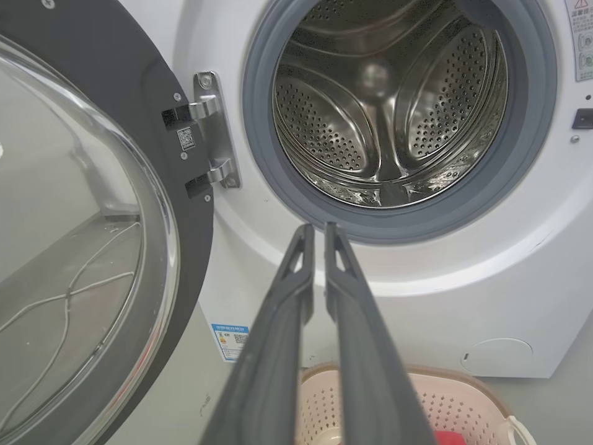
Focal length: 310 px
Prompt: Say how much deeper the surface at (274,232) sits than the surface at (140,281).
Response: approx. 16.2 cm

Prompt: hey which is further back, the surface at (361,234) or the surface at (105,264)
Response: the surface at (361,234)

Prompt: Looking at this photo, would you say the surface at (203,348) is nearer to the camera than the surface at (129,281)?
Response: no

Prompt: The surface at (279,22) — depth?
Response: approx. 30.4 cm

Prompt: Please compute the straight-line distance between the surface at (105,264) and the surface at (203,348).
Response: approx. 47.5 cm

